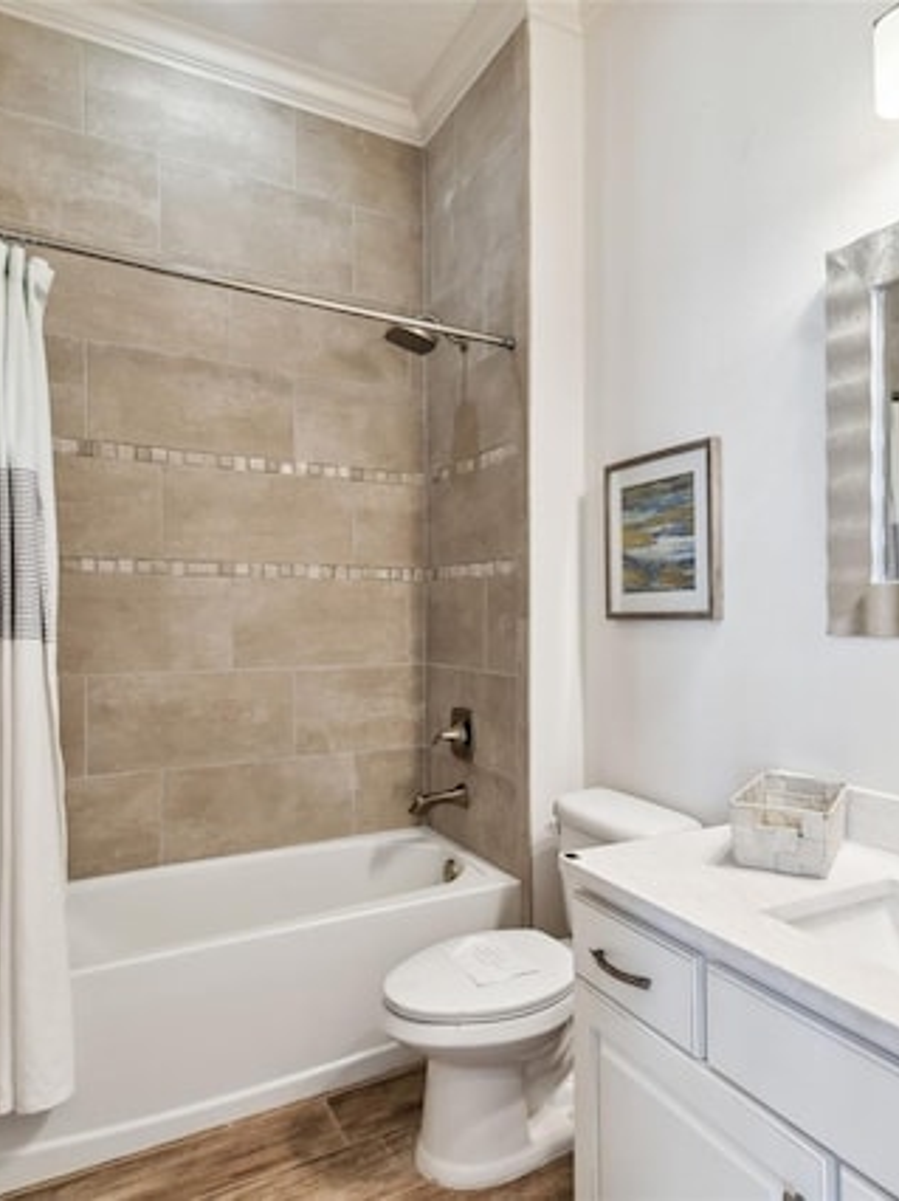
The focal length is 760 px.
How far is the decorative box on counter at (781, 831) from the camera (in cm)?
125.0
